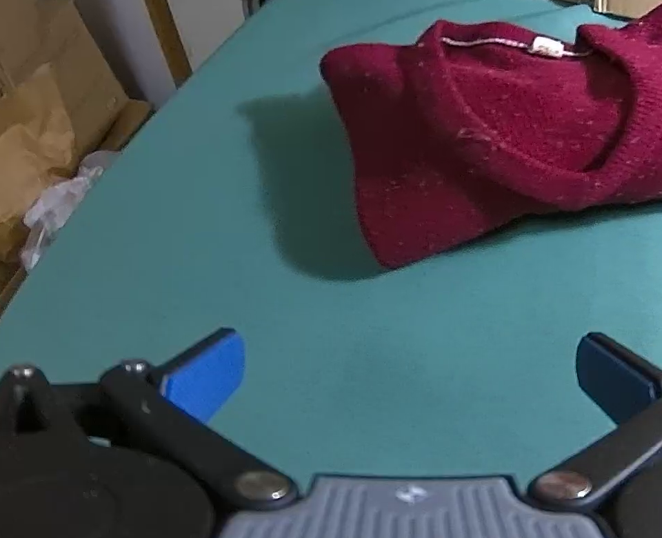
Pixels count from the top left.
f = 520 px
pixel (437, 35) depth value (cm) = 30.2
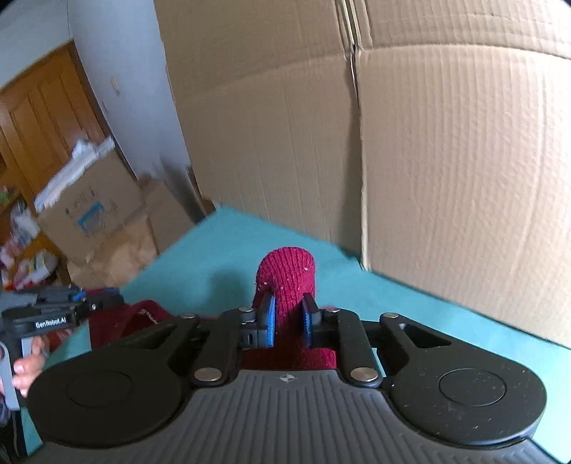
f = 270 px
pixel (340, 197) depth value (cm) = 25.8
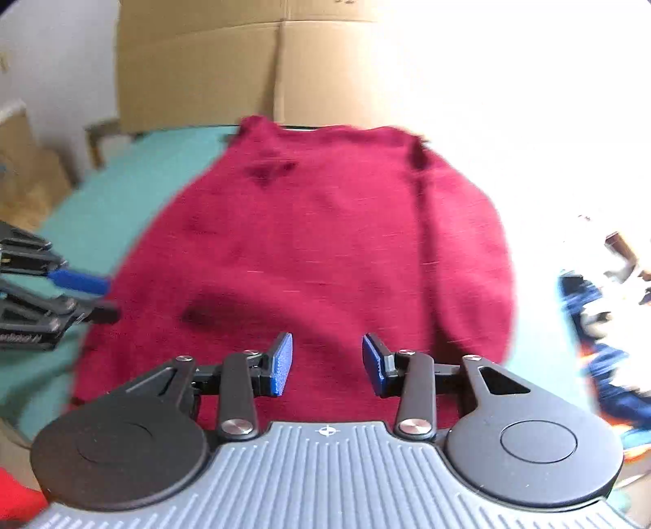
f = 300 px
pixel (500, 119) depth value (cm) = 51.3
